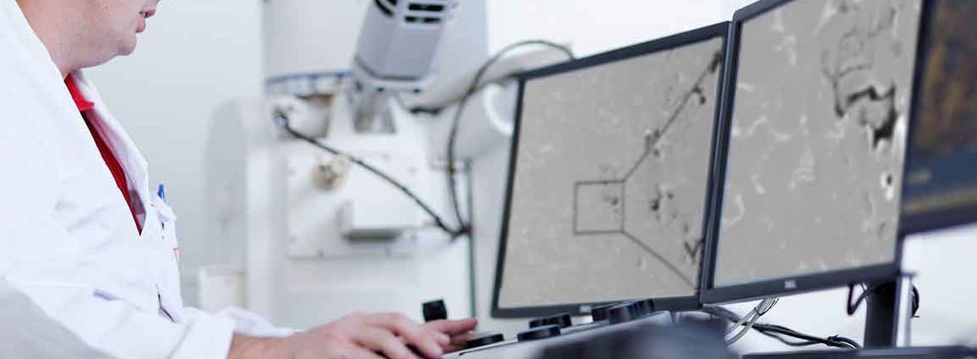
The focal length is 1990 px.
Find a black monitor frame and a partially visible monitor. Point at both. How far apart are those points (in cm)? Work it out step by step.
Black monitor frame: at (577, 66), depth ≈ 260.2 cm
Partially visible monitor: at (613, 179), depth ≈ 254.9 cm
Gap in the image plane ≈ 15.5 cm
Depth gap = 260.2 − 254.9 = 5.3 cm
Straight-line distance = √(gap in the image plane² + depth gap²) = √(15.5² + 5.3²) = 16.4 cm
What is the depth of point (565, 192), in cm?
260.6
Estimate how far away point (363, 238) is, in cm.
354.5
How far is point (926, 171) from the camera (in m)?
1.879
